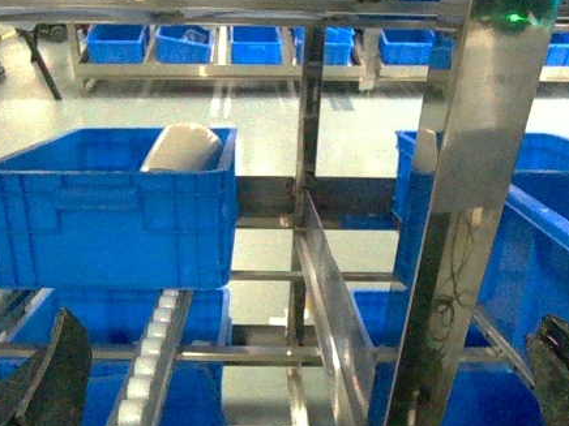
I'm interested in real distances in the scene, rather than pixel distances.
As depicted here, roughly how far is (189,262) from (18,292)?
0.25m

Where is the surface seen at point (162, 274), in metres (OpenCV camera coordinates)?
(-0.160, 0.081, 0.682)

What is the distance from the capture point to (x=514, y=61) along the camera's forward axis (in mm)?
231

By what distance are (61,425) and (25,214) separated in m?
0.63

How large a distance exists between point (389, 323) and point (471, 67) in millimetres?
175

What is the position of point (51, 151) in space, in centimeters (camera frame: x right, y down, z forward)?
(-39.8, -10.5, 88.7)

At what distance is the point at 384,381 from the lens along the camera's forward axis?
34.9 cm

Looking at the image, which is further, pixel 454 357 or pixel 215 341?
pixel 215 341

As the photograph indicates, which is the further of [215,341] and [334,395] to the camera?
[215,341]

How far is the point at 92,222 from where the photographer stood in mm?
651

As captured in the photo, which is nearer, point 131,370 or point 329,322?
point 131,370

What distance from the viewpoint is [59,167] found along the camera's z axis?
2.982 feet

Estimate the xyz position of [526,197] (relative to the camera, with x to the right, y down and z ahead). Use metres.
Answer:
(0.250, -0.016, 0.550)

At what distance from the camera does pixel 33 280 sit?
67.6 cm

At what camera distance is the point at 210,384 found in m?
1.01

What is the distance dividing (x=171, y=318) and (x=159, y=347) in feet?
0.22

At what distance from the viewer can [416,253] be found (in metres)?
0.28

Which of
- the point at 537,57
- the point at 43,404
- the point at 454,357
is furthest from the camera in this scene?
the point at 454,357

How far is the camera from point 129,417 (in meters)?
0.47

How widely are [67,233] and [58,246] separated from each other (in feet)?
0.07

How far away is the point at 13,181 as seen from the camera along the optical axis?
0.63 metres

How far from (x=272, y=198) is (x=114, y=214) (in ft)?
1.57

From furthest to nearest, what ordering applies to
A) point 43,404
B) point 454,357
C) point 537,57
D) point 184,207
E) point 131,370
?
point 184,207 > point 131,370 > point 454,357 > point 537,57 > point 43,404
